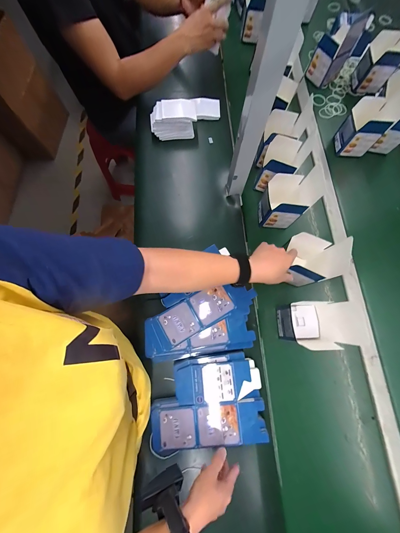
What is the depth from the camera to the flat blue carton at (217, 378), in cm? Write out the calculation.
Edges: (174, 386), (260, 374)
Actual size across the line of sight ≈ 19.2 cm
Size in the image = √((260 - 174)² + (386 - 374)²) = 87 px
Focal length ≈ 210 px
Depth = focal length × actual size / size in the image = 210 × 19.2 / 87 = 46.3 cm
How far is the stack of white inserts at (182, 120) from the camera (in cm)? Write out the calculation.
Edges: (150, 121), (220, 116)
Actual size across the line of sight ≈ 22.8 cm
Size in the image = √((220 - 150)² + (121 - 116)²) = 70 px
Depth = focal length × actual size / size in the image = 210 × 22.8 / 70 = 68.4 cm
